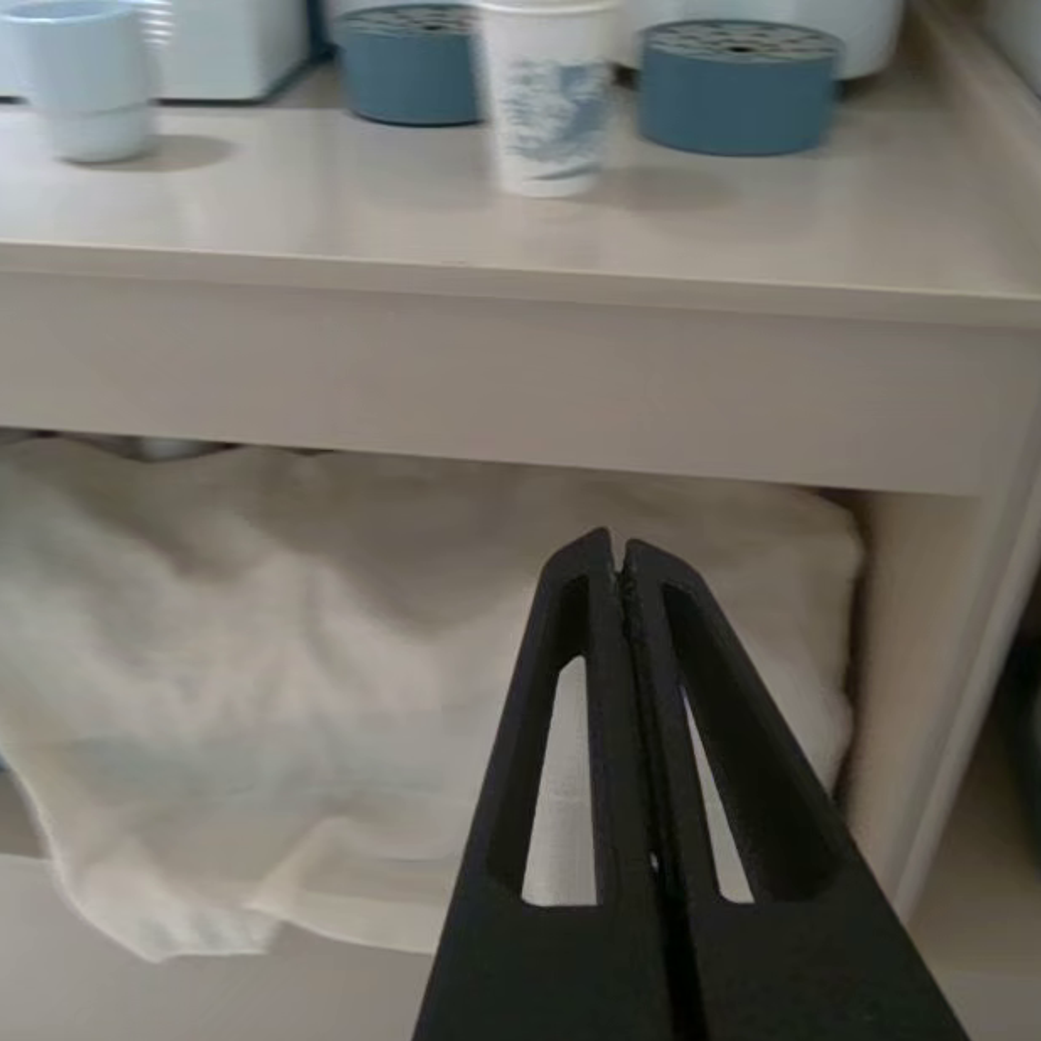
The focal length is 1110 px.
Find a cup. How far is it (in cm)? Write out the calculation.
Location: (549, 96)
Edges: (482, 98), (612, 98)
Span in pixels = 612 - 482 = 130 px
Physical span: about 6.5 cm
Distance from the camera = focal length * physical span / span in pixels = 1110 * 6.5 / 130 = 55.5 cm
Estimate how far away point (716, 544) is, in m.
0.813
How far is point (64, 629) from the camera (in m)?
0.845
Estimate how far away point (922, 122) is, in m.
0.688
